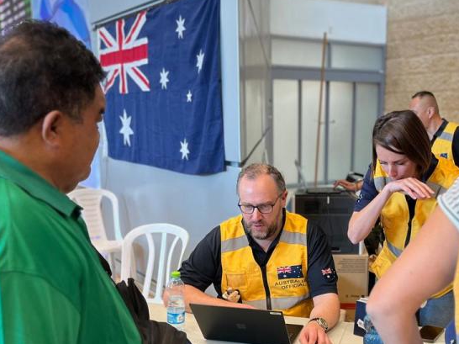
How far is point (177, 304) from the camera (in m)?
1.889
